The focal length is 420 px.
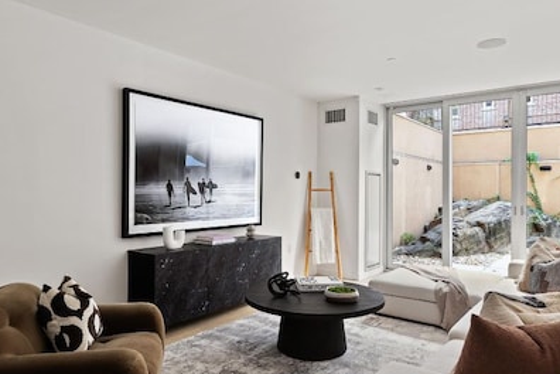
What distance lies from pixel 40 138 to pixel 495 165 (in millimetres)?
5063

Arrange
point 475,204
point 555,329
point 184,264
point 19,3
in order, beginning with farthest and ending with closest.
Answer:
point 475,204 > point 184,264 > point 19,3 > point 555,329

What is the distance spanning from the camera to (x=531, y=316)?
5.67 ft

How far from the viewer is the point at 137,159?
12.3 feet

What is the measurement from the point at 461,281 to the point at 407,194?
247 cm

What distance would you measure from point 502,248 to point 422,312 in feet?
7.20

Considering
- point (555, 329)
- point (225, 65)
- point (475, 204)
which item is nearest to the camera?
point (555, 329)

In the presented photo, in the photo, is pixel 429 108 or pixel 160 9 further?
pixel 429 108

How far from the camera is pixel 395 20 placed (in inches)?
128

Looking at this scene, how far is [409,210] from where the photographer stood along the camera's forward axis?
20.5ft

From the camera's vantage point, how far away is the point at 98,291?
3489 millimetres

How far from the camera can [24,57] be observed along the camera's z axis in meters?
3.05

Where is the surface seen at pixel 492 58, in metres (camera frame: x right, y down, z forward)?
(2.06, -1.23, 4.10)

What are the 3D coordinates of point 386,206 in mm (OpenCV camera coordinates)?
(1603, 293, 6310)

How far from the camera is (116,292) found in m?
3.62

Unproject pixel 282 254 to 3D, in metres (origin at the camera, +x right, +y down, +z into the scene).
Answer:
(0.03, 0.82, 5.11)

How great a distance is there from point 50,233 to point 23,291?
3.15 feet

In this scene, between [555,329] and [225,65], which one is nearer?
[555,329]

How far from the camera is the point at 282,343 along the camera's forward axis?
125 inches

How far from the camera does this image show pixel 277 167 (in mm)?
5447

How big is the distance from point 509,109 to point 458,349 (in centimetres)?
411

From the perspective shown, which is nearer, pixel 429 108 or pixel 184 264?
pixel 184 264

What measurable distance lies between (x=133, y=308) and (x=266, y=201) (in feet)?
9.08
